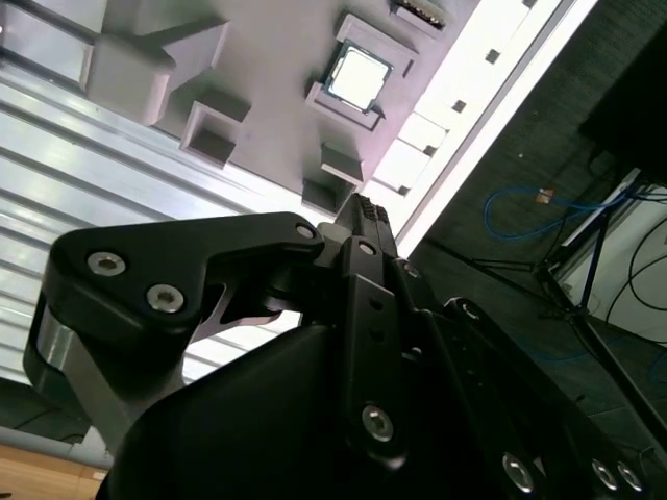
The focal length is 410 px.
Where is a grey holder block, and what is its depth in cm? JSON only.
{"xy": [136, 75], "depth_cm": 16.3}
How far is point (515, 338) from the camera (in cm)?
163.5
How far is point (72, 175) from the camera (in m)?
0.34
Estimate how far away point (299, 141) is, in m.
0.32
